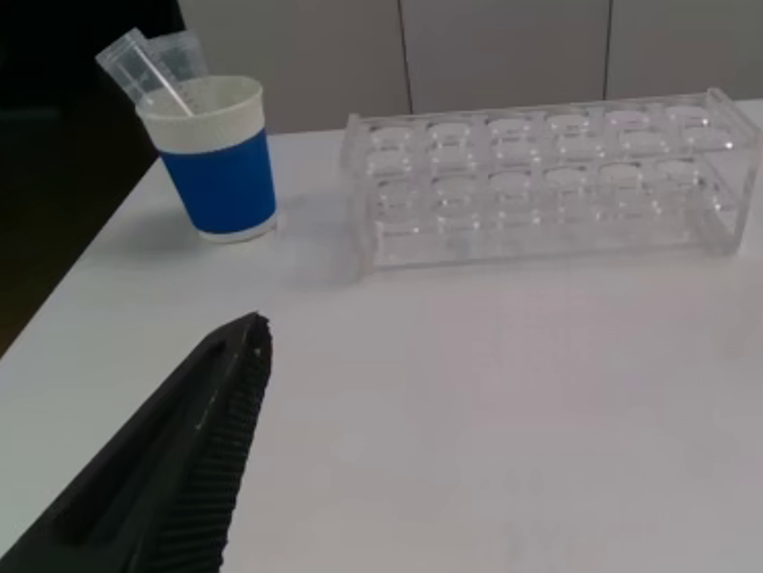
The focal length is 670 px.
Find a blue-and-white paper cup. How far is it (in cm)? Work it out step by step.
Location: (210, 142)
Edge pixels: (197, 78), (217, 241)
Size in pixels = sqrt((217 - 197)**2 + (241 - 78)**2) = 164 px
Real size ~ 10.7 cm
Distance = focal length * real size / size in pixels = 670 * 10.7 / 164 = 43.7 cm
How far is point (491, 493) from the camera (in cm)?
28.1
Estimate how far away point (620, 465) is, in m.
0.288
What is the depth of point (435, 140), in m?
0.400
